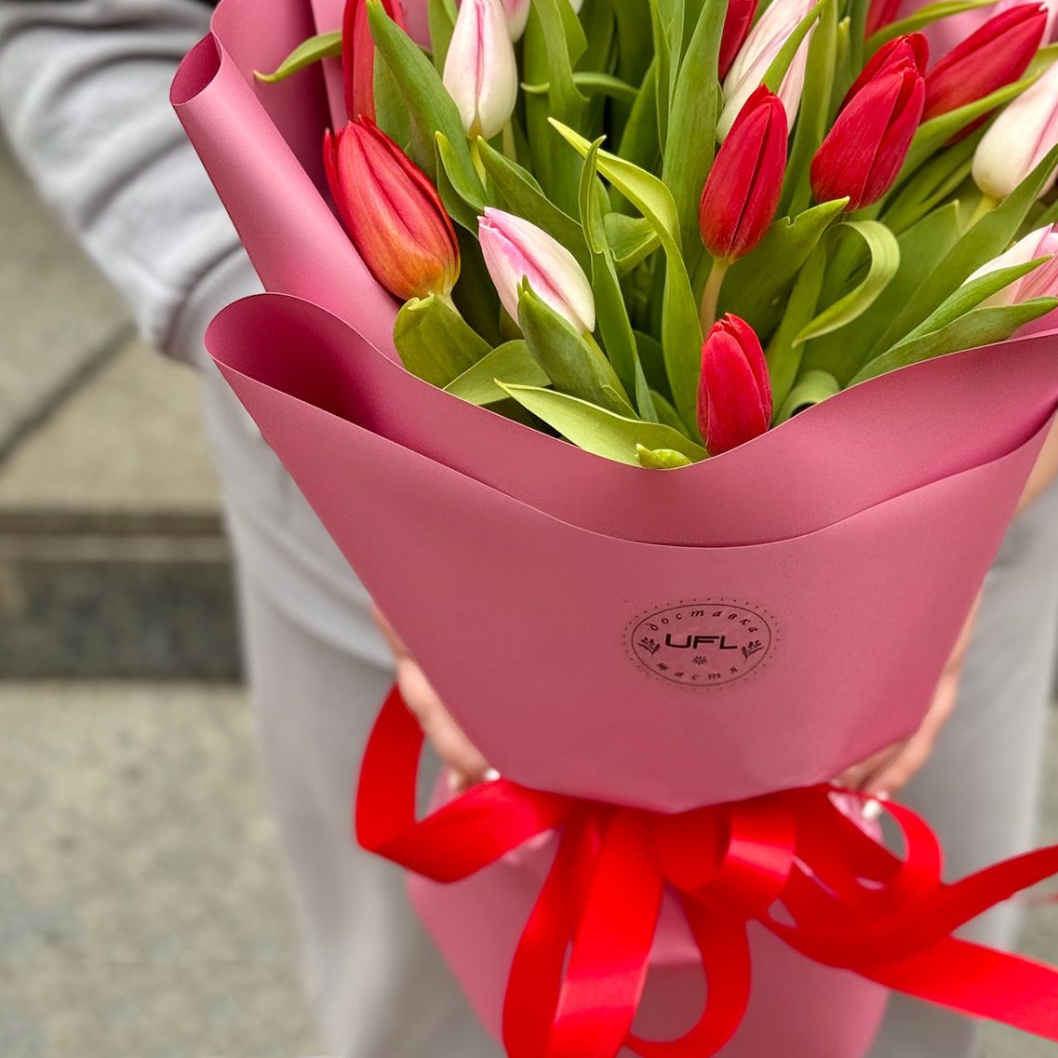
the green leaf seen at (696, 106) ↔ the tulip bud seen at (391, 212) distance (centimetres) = 11.0
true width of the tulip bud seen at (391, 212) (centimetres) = 3.3
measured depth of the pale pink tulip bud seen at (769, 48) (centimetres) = 74.8
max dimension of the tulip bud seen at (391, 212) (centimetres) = 6.3
